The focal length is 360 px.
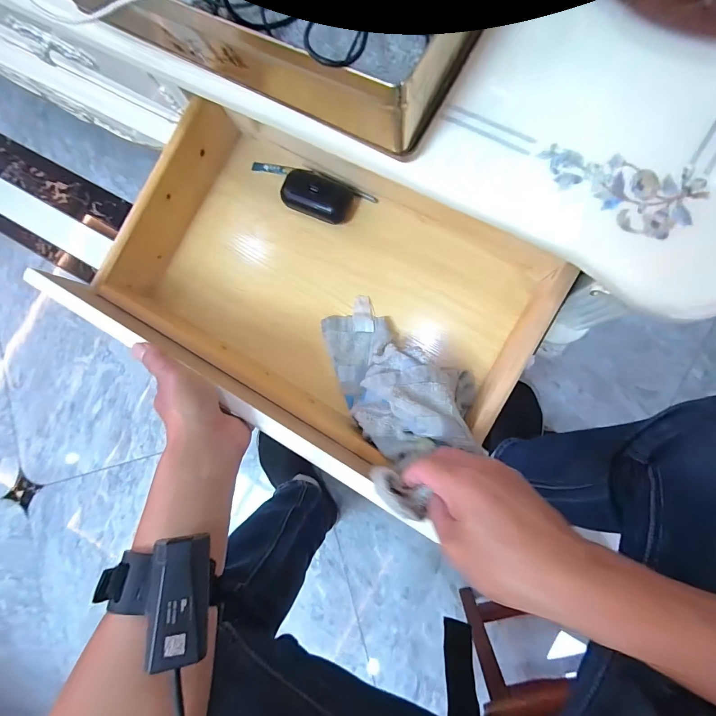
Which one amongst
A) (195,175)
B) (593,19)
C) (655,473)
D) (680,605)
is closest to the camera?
(680,605)

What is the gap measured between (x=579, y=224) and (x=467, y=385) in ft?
0.66

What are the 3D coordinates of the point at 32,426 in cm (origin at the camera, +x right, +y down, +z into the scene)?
(-75.8, 15.9, 83.7)

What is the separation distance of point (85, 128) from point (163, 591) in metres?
1.10

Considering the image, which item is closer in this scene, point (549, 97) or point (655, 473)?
point (549, 97)

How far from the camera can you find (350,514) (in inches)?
28.68

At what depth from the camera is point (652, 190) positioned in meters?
0.26

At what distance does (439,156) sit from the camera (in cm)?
28.8

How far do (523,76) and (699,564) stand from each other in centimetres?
39.5

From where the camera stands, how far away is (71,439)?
824mm

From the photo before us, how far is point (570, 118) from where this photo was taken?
0.887 feet

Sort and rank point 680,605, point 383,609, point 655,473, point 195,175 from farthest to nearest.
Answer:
point 383,609 > point 195,175 > point 655,473 > point 680,605

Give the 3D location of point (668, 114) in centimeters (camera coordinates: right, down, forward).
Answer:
(22.8, -17.9, 26.4)

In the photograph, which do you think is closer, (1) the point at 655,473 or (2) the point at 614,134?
(2) the point at 614,134

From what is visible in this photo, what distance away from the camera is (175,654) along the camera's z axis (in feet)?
0.68

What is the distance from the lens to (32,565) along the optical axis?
2.588 ft

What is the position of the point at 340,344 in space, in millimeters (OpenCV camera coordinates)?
(-21, -17, 445)

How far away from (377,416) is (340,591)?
544mm

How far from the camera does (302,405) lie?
411mm

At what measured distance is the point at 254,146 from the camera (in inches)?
18.90

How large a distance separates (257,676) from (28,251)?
1.05 m

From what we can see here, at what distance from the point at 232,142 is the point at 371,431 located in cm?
41.9

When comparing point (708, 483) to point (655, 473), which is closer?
point (708, 483)
